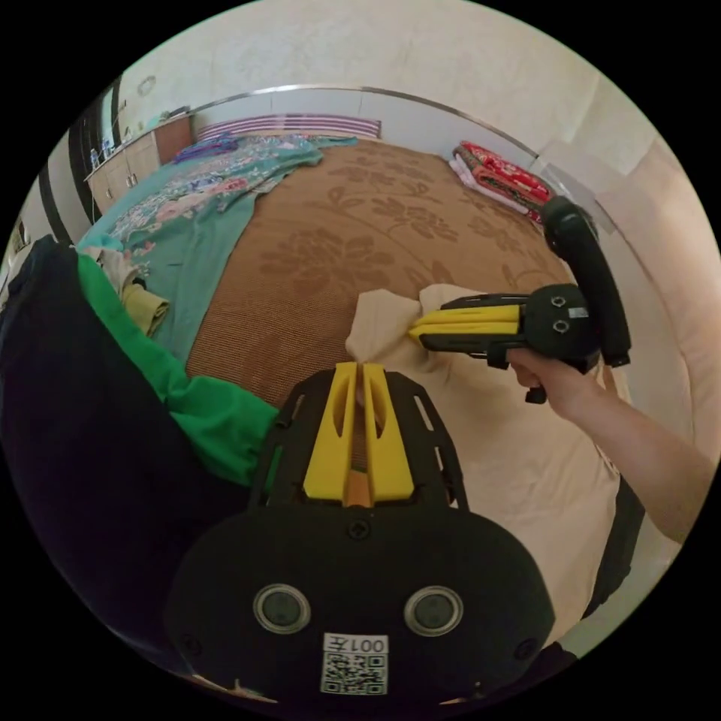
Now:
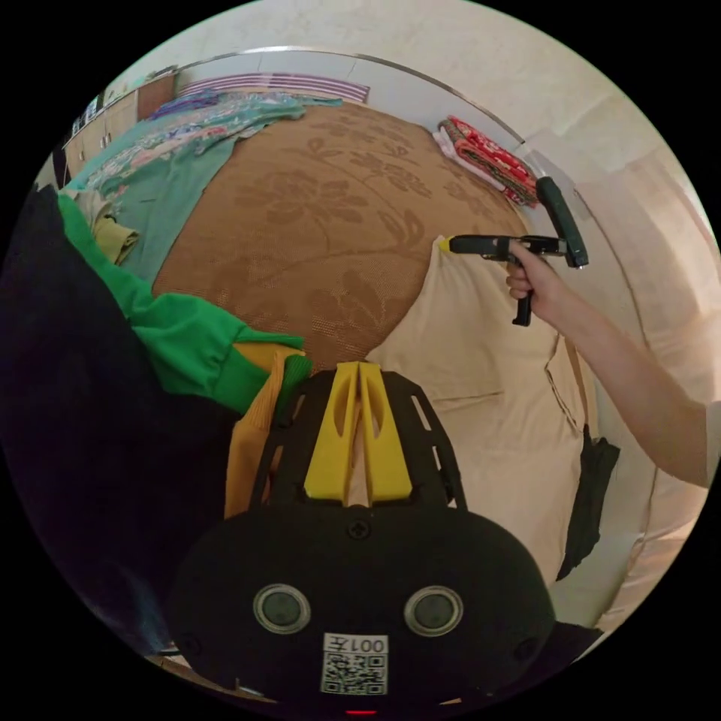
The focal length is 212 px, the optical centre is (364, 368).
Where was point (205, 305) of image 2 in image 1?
[239, 394]
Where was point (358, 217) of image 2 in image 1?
[385, 278]
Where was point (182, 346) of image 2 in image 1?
[221, 440]
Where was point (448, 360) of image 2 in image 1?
[480, 430]
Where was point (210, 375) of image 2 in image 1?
[248, 466]
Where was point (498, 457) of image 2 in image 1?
[527, 519]
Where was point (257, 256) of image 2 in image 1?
[286, 333]
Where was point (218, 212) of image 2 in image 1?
[246, 282]
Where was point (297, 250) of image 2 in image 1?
[326, 325]
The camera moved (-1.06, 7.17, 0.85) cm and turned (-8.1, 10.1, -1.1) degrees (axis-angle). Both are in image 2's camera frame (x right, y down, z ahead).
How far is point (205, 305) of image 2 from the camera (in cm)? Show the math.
In image 1: (239, 394)
Lens distortion: too large to triangulate
Estimated depth ≈ 20.2 cm
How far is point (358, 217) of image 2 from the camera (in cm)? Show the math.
In image 1: (385, 278)
Lens distortion: too large to triangulate
Estimated depth ≈ 36.9 cm
